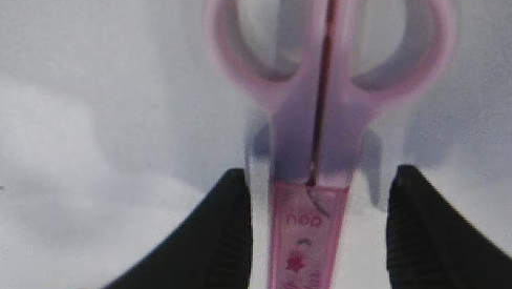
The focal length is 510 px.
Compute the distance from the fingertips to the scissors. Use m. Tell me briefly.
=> 0.017 m away.
